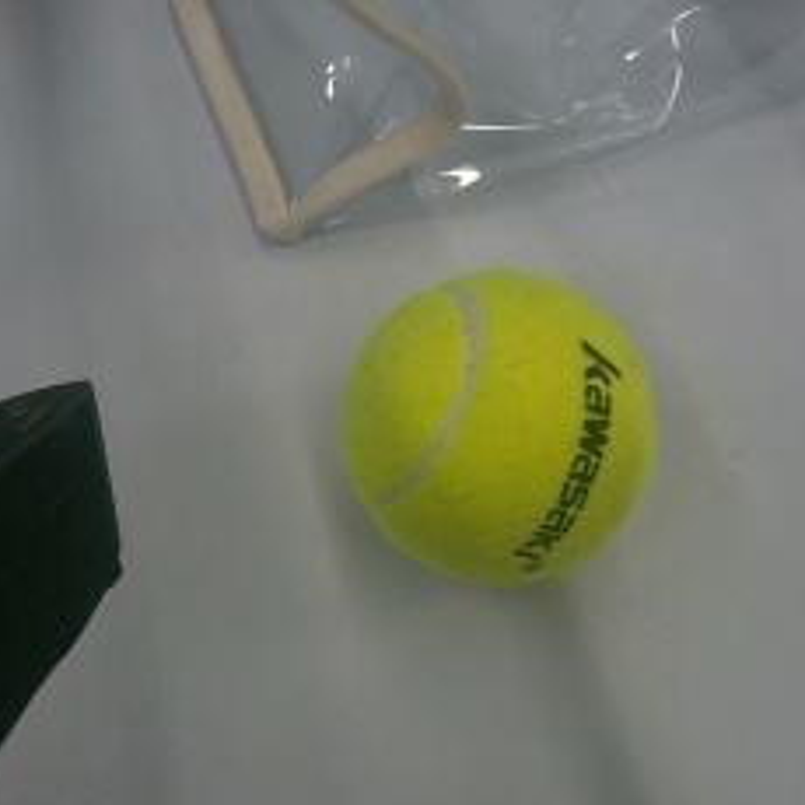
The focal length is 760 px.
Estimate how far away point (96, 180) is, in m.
0.24
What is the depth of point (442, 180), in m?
0.24
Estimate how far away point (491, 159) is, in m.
0.24
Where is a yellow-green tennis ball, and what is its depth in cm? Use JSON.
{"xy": [498, 432], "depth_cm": 13.6}
